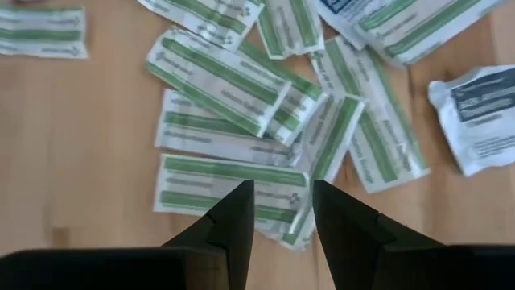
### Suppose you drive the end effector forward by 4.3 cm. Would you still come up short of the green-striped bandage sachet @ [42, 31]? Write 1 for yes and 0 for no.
1

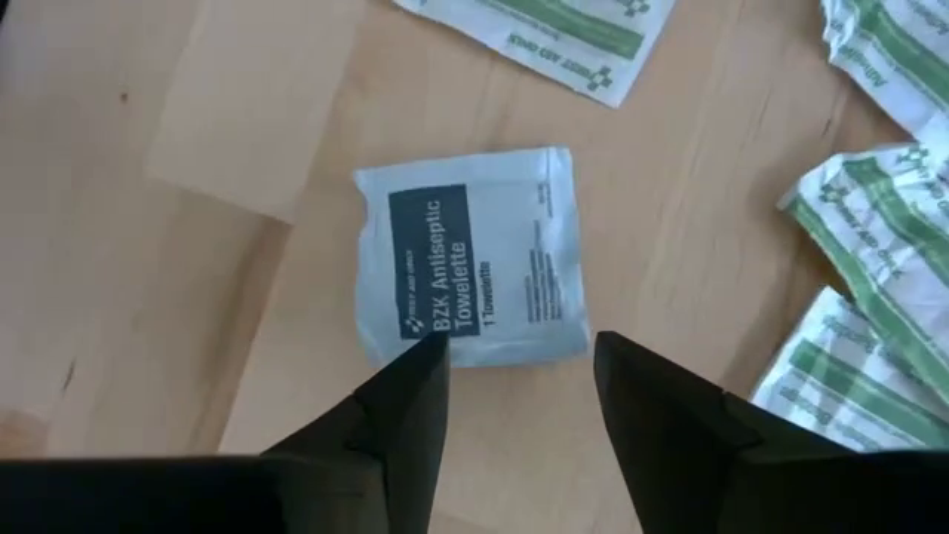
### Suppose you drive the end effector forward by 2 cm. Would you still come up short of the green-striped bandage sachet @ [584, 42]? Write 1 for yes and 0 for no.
1

